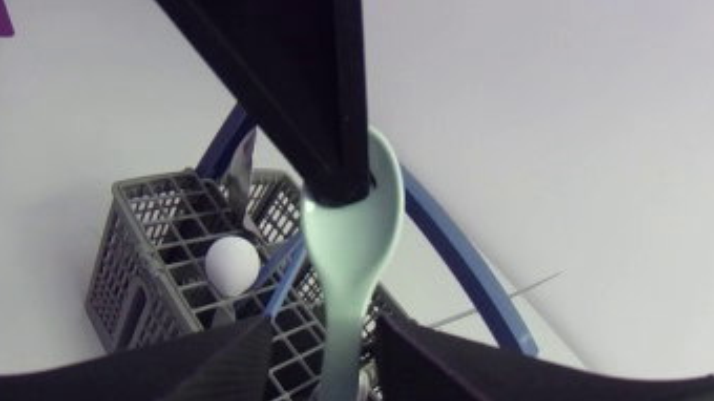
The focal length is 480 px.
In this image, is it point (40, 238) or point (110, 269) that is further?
point (40, 238)

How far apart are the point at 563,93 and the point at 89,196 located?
652 mm

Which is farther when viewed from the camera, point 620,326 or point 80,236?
point 620,326

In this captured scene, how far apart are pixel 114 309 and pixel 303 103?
0.239 m

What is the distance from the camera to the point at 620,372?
0.666 m

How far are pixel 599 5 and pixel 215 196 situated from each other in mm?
638

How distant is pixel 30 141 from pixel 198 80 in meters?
0.315

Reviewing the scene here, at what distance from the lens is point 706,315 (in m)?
0.581

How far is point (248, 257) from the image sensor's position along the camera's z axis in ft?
0.738

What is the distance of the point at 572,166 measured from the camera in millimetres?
685

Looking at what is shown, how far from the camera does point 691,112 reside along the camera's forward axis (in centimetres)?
56.8

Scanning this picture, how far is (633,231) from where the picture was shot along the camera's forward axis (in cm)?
64.3

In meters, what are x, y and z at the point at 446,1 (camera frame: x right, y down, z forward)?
(0.155, -0.339, 0.756)

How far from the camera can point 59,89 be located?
463 mm

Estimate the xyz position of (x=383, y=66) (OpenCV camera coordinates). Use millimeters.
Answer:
(49, -242, 839)

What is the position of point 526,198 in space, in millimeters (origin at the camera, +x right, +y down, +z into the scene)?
(271, -3, 732)

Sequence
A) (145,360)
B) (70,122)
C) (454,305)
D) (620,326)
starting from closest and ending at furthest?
1. (145,360)
2. (70,122)
3. (454,305)
4. (620,326)

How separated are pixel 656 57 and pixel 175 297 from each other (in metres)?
0.696

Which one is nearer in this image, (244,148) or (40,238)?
(244,148)

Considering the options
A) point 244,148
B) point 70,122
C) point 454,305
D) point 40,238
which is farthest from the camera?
point 454,305

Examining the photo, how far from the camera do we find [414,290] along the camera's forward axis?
22.43 inches

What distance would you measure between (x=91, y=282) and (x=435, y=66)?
25.74 inches

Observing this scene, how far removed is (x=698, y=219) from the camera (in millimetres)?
582
